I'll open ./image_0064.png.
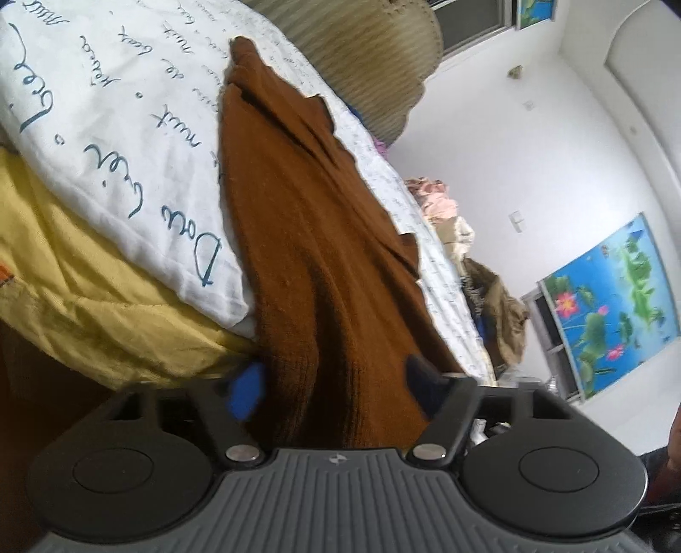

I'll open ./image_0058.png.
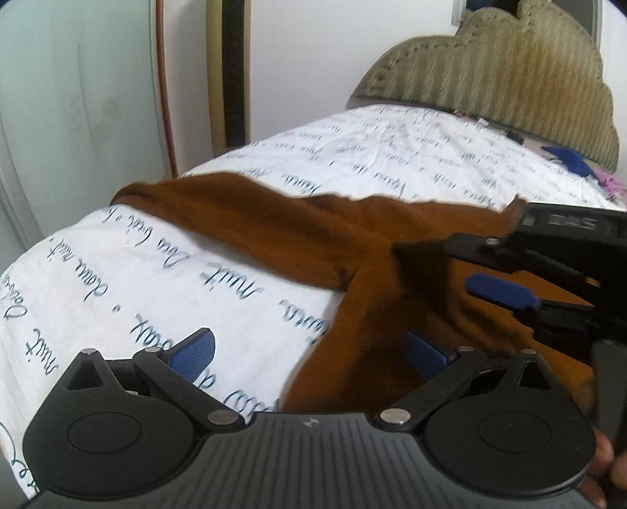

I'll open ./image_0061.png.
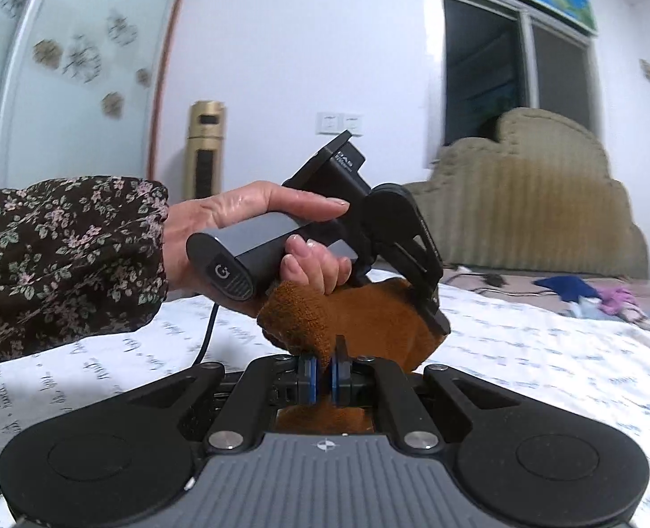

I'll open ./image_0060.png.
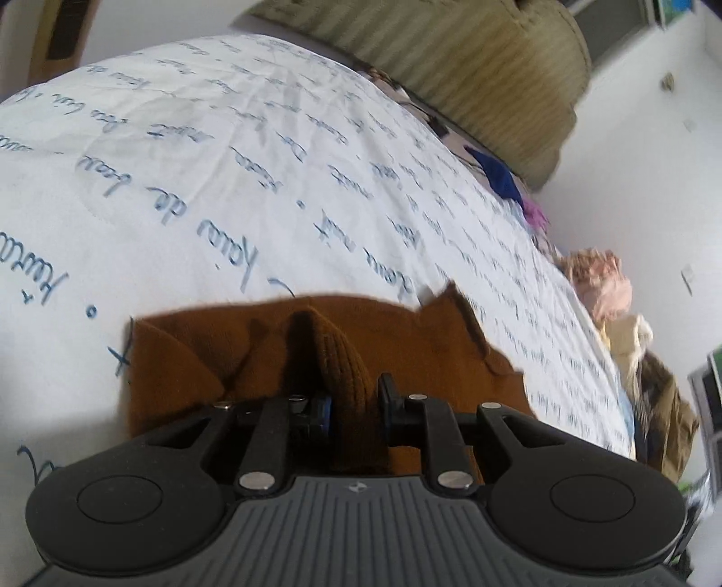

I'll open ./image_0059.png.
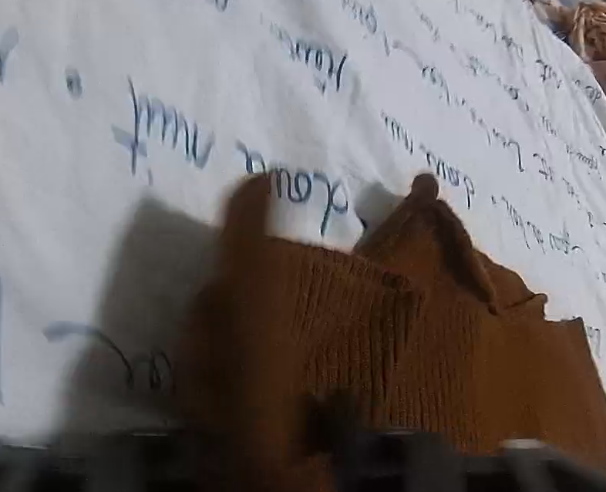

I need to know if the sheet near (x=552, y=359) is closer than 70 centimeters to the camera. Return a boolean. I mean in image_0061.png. true
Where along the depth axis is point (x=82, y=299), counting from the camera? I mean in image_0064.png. About 9.4 centimeters.
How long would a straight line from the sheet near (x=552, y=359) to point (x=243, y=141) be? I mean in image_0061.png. Somewhere around 119.1 centimeters.
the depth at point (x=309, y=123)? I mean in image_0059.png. Depth: 20.8 centimeters.
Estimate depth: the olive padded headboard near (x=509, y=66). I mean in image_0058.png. 84.3 centimeters or so.
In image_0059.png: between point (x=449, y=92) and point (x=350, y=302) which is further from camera The more distant is point (x=449, y=92).
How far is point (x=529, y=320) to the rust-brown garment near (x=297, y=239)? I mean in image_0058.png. It comes to 17.7 centimeters.
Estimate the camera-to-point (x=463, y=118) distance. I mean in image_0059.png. That's 34.9 centimeters.
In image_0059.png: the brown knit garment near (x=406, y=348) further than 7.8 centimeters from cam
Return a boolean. true
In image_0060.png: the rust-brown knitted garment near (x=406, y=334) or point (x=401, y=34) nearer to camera The rust-brown knitted garment near (x=406, y=334) is the nearer one.
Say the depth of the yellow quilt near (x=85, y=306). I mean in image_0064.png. Around 9.4 centimeters.
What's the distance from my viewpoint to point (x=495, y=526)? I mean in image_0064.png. Maybe 3.6 centimeters.
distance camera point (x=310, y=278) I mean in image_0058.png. Depth: 21.4 centimeters.
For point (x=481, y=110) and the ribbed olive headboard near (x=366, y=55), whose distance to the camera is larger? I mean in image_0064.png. It would be point (x=481, y=110).
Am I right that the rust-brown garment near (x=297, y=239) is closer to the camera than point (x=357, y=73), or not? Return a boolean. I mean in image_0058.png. true
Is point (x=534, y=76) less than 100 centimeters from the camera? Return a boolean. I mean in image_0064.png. false
